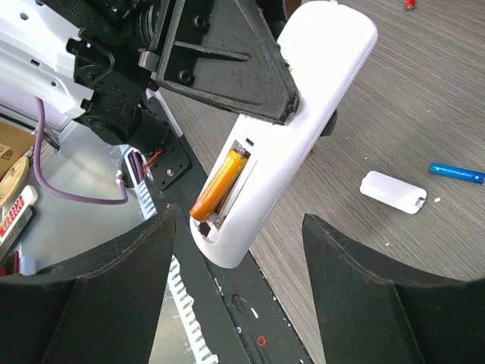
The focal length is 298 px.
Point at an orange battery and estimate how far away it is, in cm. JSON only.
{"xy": [219, 182], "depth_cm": 15.3}
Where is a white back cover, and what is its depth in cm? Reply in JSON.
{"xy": [394, 192], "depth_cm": 29.3}
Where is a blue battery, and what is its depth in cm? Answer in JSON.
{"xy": [456, 173], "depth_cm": 26.7}
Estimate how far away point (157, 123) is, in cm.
47.6
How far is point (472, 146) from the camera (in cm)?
27.5
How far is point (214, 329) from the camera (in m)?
0.35
